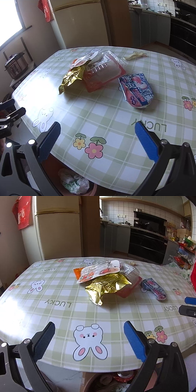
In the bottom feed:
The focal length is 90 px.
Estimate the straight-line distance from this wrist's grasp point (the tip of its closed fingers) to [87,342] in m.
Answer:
0.10

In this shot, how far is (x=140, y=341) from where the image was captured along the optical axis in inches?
2.81

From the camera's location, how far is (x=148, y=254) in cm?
183.9

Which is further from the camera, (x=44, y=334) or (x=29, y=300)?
(x=29, y=300)

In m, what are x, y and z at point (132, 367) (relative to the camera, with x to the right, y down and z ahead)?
(0.083, 0.160, 0.147)

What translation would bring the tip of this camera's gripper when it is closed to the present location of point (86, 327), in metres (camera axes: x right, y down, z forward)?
(-0.014, 0.046, 0.092)

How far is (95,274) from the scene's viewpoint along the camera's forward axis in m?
0.32

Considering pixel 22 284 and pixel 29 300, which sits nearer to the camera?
pixel 29 300

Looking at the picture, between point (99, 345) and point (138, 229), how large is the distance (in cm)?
228.6

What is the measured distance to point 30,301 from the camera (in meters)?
0.27

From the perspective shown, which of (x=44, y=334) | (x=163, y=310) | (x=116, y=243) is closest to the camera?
(x=44, y=334)

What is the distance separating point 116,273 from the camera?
282 mm

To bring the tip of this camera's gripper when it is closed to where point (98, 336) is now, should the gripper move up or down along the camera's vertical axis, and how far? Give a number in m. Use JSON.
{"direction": "down", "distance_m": 0.062}

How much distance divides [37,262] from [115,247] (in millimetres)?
1985

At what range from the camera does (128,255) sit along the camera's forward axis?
210.2 centimetres

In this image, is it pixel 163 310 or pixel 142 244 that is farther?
pixel 142 244

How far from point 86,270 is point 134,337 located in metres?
0.34

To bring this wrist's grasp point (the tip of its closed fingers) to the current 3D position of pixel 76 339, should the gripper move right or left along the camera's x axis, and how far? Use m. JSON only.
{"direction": "left", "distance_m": 0.035}

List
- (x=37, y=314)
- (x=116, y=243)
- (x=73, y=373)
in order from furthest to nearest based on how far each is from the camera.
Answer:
(x=116, y=243) → (x=73, y=373) → (x=37, y=314)

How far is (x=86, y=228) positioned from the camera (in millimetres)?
823

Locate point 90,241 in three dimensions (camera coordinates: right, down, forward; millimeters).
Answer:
(-73, -618, 970)

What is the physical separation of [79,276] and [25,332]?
0.981 feet

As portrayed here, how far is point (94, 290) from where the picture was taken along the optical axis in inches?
11.09

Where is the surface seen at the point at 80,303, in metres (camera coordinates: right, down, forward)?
(-0.054, 0.030, 0.278)

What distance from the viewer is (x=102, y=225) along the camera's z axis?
3.858ft

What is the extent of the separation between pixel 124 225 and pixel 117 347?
91.35 inches

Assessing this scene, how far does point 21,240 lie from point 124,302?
1.32 meters
